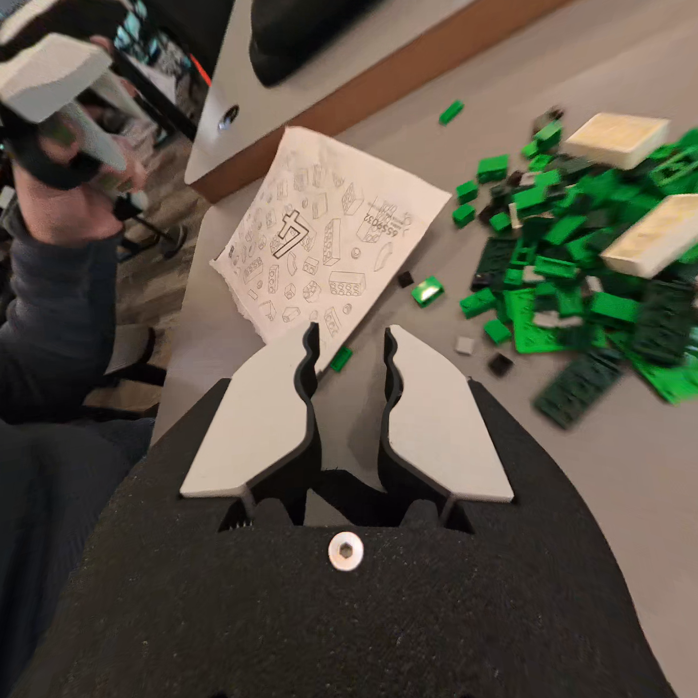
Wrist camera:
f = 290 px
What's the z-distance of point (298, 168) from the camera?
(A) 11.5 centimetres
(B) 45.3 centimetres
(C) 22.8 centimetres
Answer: C
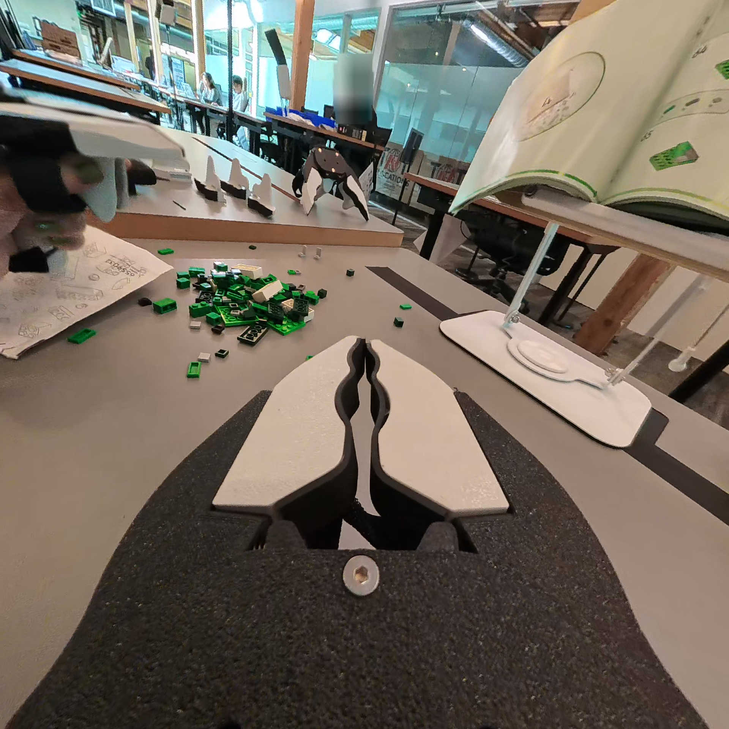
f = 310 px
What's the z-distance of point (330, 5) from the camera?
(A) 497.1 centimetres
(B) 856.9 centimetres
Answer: A
